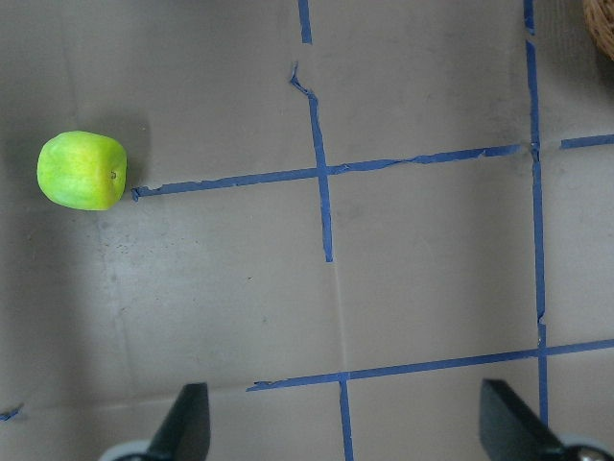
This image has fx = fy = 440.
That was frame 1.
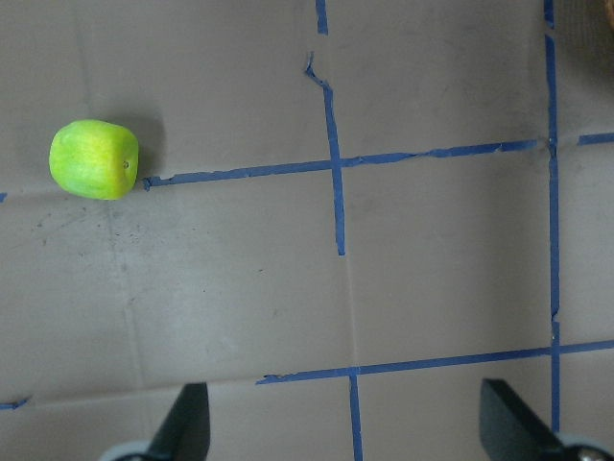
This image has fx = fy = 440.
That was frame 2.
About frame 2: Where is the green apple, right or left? left
